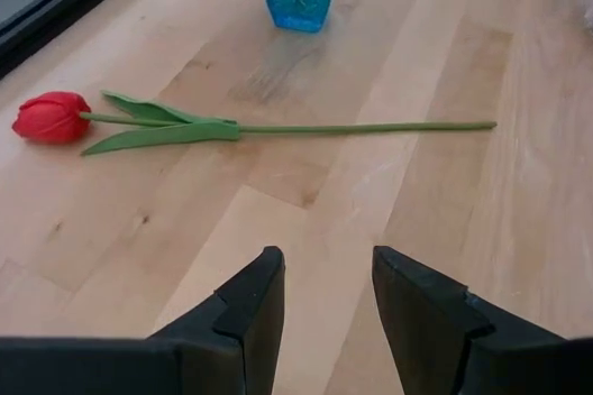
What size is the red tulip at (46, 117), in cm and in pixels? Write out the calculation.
True size ≈ 3.8 cm
Opposite edges: (17, 117), (79, 117)
Size in the image = 79 - 17 = 62 px
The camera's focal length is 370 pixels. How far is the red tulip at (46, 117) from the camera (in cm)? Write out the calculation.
Distance = focal length · true size / size in the image = 370 · 3.8 / 62 = 22.7 cm
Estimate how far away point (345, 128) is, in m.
0.259
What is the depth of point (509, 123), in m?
0.271
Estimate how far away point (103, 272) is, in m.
0.201
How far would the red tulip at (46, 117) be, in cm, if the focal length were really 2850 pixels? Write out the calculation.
Distance = focal length · true size / size in the image = 2850 · 3.8 / 62 = 174.7 cm
